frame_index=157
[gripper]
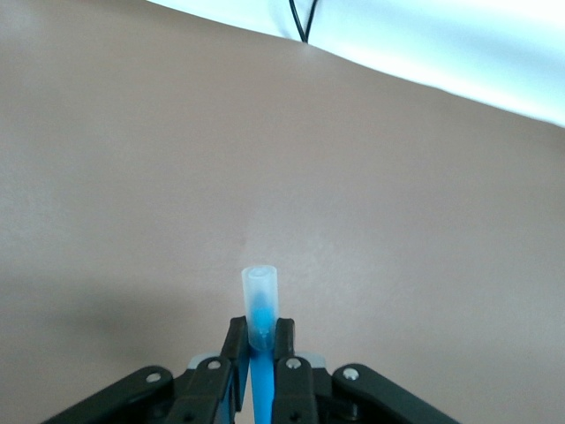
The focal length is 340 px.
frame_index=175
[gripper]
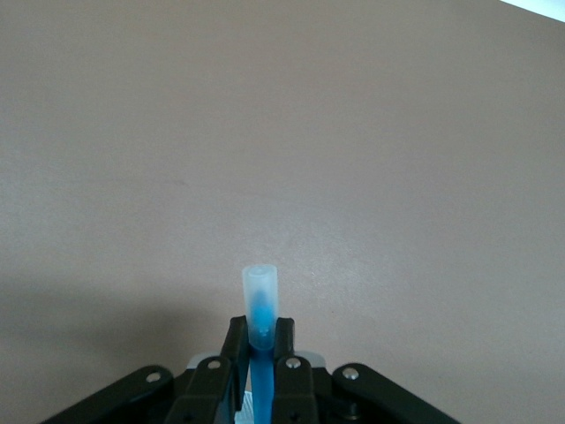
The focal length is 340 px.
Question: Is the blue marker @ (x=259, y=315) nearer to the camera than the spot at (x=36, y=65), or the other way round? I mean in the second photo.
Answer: blue marker @ (x=259, y=315)

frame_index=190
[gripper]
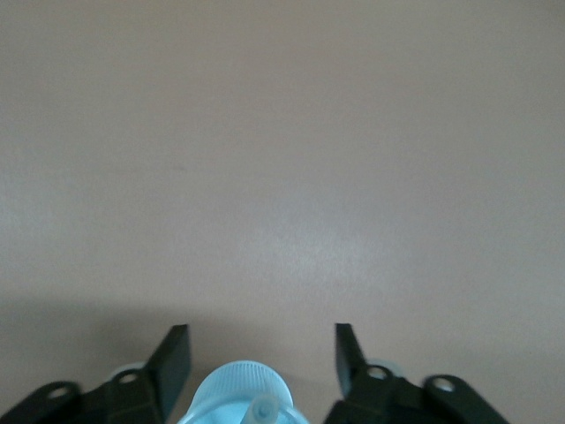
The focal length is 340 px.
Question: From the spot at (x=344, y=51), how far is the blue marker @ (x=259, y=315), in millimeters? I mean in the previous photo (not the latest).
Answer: 292

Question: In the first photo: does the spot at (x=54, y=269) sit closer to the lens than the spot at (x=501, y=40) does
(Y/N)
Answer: Y.

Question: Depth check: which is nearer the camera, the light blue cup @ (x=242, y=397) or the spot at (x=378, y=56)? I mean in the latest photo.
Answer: light blue cup @ (x=242, y=397)

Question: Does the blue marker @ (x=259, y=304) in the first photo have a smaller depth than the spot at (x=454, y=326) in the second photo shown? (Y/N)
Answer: Y.

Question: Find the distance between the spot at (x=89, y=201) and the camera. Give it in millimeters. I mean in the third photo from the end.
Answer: 371

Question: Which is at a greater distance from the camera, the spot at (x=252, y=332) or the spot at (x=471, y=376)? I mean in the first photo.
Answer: spot at (x=471, y=376)

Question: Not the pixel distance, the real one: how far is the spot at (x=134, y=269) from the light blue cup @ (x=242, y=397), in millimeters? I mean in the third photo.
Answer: 131

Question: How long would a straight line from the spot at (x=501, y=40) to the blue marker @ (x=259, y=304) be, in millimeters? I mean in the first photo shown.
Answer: 497

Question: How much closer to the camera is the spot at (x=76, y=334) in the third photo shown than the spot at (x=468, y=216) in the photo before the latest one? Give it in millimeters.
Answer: 71

